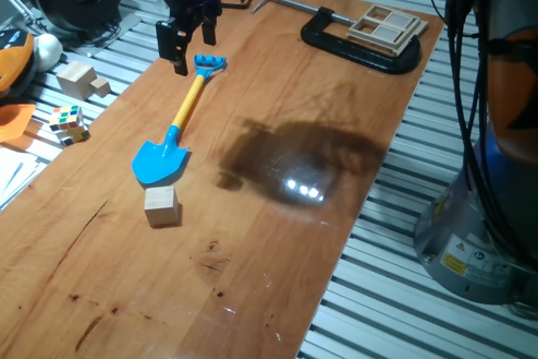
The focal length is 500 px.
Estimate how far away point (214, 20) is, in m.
0.822
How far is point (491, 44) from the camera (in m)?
0.507
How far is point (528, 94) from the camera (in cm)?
48.7
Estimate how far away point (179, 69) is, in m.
0.791
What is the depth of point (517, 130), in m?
0.507
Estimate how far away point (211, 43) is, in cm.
86.0
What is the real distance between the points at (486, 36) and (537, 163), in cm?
14.0
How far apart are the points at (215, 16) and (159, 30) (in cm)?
12.6
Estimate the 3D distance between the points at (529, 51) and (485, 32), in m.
0.056
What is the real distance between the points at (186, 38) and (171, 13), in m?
0.042
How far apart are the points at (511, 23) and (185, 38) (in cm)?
45.6
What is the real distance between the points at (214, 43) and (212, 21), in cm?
4.6
